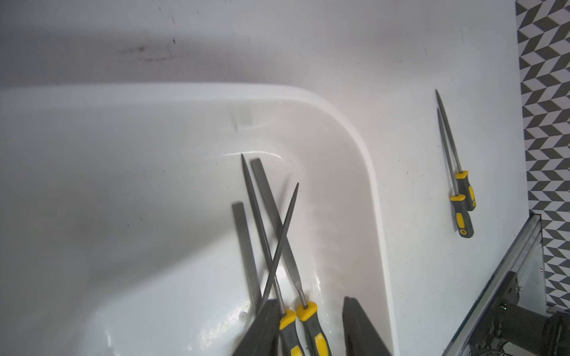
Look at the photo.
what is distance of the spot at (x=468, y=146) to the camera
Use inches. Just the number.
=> 12.8
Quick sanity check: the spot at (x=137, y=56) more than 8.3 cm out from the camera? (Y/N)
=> Y.
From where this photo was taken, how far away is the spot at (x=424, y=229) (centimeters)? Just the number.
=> 27.1
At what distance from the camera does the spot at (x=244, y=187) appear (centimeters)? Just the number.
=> 15.2
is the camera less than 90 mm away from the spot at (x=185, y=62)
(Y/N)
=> N.
